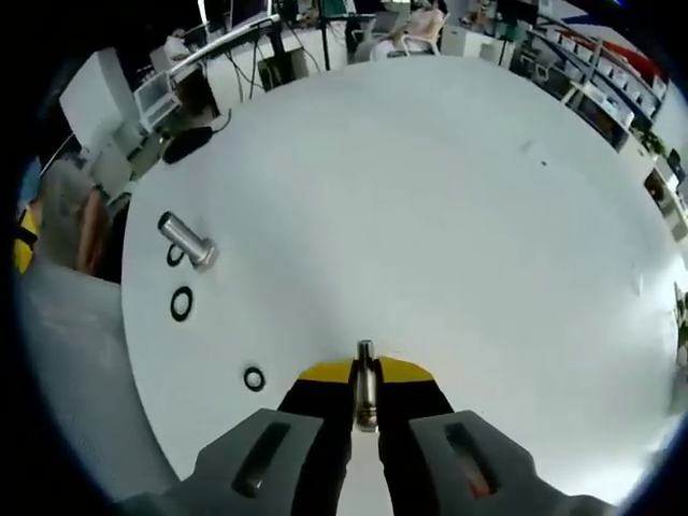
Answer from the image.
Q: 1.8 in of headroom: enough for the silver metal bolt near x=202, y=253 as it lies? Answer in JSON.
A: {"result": false}
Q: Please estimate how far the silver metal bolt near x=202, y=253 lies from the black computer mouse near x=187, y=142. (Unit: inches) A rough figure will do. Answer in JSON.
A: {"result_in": 11}
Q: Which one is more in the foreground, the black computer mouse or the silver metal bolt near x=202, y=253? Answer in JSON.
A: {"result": "silver metal bolt"}
